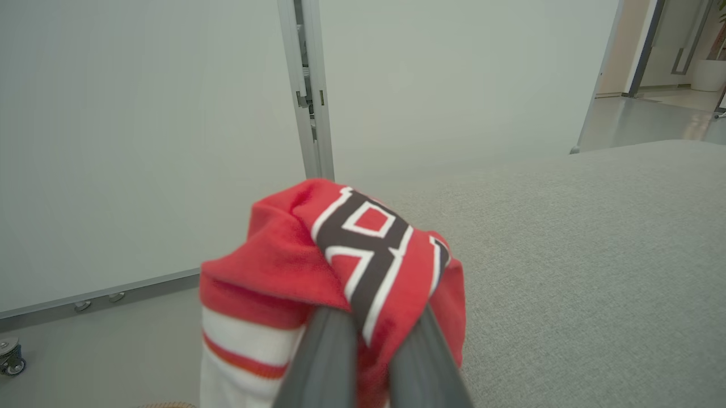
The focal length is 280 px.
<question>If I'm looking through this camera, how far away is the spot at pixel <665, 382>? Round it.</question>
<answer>18 centimeters</answer>
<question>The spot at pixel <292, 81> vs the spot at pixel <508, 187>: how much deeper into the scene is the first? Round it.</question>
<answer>19 centimeters</answer>
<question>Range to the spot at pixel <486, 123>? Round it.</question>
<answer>86 centimeters</answer>
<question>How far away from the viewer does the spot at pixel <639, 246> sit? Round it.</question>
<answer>30 centimeters</answer>
